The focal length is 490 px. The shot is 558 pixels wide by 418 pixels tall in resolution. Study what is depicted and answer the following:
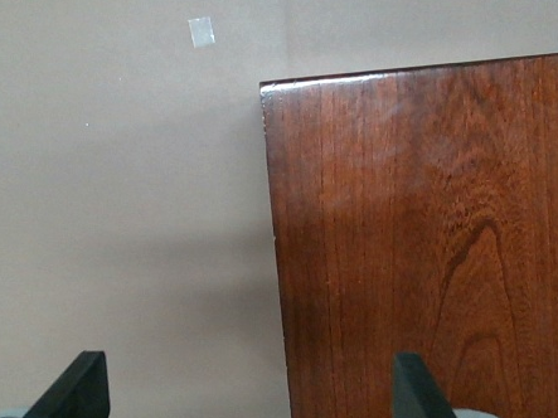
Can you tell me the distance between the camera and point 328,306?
0.374 metres

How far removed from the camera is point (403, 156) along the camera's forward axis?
14.02 inches

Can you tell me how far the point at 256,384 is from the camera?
1.998ft

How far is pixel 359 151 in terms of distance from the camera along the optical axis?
13.93 inches

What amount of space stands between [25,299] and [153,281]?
160mm

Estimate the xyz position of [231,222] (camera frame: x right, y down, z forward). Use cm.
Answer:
(-5.7, 1.6, 57.2)

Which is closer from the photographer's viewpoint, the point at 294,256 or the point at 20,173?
the point at 294,256

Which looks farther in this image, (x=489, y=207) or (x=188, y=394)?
(x=188, y=394)

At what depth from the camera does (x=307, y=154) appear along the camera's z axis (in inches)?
13.88

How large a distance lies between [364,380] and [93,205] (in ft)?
1.191

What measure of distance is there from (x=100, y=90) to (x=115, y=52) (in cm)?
4.5

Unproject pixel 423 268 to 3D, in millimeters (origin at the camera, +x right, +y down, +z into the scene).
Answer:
(108, 45, 372)

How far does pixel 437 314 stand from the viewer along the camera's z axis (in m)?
0.380

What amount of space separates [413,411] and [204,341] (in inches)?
19.69

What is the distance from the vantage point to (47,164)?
553mm

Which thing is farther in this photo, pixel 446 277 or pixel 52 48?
pixel 52 48

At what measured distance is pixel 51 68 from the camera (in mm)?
535

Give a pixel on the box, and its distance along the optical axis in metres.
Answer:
[451,267], 0.373 metres
